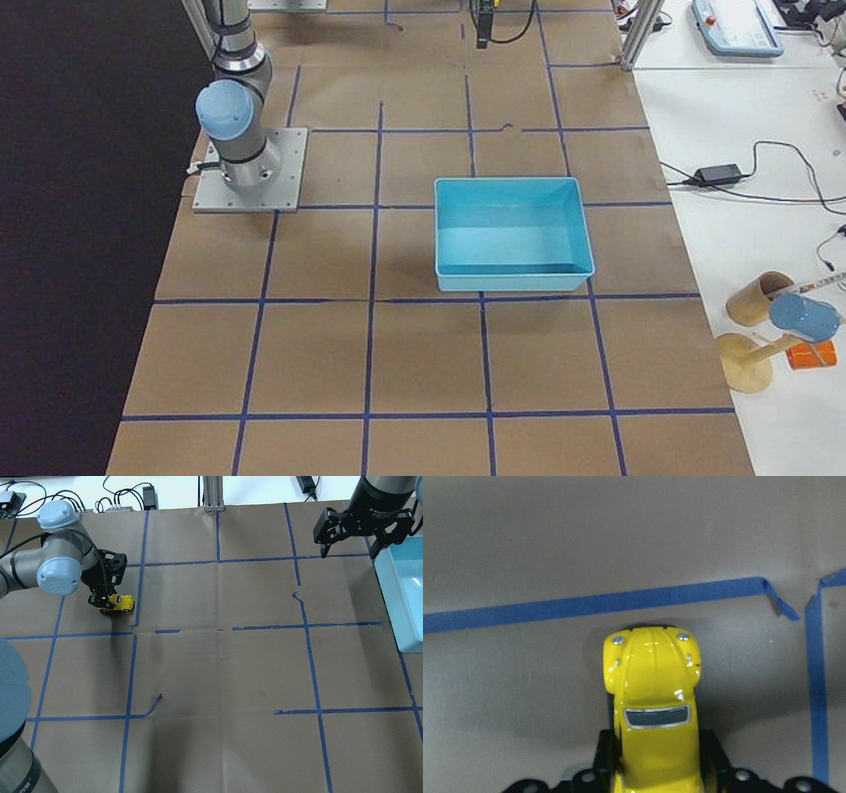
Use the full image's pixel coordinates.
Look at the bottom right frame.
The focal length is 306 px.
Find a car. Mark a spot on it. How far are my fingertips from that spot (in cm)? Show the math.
Where the fingertips would meet: pixel (659, 745), depth ≈ 16.0 cm
Car: pixel (652, 694), depth ≈ 13.8 cm
Ahead = object depth - fingertip depth = 13.8 - 16.0 = -2.2 cm
Right of the fingertips ≈ -0.5 cm
Down from the fingertips ≈ -3.1 cm
Total distance = √(ahead² + right² + down²) = √((-2.2)² + (-0.5)² + (-3.1)²) = 3.8 cm
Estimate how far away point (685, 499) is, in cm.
16.4
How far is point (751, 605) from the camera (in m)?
0.172
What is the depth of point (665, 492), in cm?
16.3
